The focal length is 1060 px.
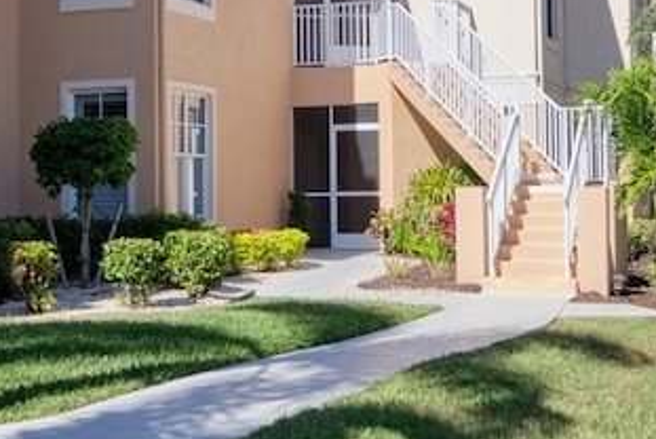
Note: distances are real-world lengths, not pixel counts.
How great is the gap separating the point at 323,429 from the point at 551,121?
39.9 ft

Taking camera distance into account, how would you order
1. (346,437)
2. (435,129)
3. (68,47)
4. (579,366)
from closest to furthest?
(346,437), (579,366), (68,47), (435,129)

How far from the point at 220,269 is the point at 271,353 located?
12.6 feet

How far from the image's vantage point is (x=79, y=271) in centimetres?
1465

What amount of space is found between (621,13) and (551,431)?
19735mm

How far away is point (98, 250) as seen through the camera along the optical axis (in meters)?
14.7

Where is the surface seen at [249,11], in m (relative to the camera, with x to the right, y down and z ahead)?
(-1.36, -3.60, 18.28)

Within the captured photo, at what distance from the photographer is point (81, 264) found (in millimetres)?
14298

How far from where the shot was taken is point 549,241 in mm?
14767

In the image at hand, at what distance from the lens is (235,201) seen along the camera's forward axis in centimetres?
1758

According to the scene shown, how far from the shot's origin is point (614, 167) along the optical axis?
55.8ft

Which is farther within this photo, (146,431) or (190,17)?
(190,17)

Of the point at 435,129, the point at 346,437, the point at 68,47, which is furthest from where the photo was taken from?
the point at 435,129

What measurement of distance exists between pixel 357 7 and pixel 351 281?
23.1 ft

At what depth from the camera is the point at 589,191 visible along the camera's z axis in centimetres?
1336

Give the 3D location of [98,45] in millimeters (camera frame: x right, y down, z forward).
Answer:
(-3410, -2580, 15570)

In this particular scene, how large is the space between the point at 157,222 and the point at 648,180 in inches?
256

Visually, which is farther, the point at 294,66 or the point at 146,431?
the point at 294,66

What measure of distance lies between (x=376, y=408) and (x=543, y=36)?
16.0m

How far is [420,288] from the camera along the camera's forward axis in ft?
45.4

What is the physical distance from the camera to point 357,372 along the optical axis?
27.2 feet

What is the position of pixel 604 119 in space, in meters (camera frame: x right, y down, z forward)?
(4.00, -1.45, 15.49)
